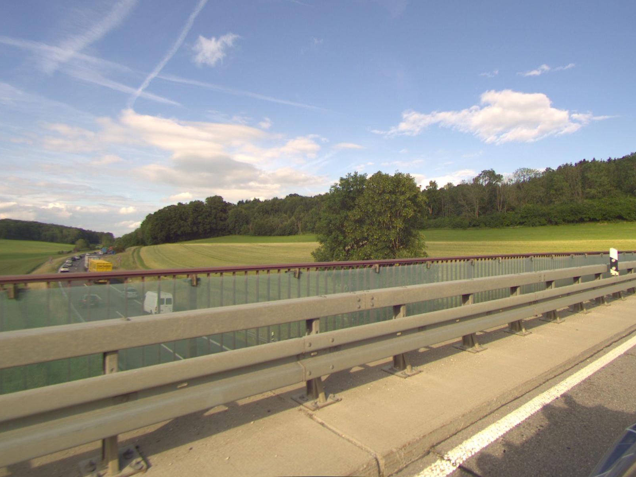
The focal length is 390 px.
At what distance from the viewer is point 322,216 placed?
3464 cm

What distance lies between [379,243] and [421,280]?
26167mm

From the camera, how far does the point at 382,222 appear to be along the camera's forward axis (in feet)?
106

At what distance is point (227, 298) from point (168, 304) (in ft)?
28.1

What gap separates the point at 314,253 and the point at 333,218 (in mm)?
3918

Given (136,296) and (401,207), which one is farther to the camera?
(136,296)

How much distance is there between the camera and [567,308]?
7.47m

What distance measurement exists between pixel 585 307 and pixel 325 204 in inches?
1220

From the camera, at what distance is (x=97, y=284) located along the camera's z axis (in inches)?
2924

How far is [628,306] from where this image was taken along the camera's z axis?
25.7 feet

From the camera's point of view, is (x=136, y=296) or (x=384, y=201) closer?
(x=384, y=201)

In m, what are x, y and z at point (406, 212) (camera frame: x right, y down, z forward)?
(7.12, -2.01, 31.36)

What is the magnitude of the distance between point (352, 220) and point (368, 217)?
16.6ft

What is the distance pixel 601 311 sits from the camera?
7308mm

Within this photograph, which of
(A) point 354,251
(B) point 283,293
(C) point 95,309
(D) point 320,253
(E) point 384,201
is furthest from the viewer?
(B) point 283,293

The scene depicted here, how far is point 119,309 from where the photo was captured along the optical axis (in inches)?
1844

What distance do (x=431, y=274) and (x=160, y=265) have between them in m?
3.90

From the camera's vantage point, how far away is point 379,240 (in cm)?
3181

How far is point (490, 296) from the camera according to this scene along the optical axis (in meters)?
6.96

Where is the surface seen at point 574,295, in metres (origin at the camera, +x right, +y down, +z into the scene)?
(4.18, 0.88, 6.36)

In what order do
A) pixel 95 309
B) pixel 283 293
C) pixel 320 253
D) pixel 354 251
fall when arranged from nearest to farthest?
pixel 354 251, pixel 320 253, pixel 95 309, pixel 283 293

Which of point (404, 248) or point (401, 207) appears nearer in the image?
point (401, 207)

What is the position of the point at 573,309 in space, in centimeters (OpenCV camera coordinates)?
(483, 128, 741)
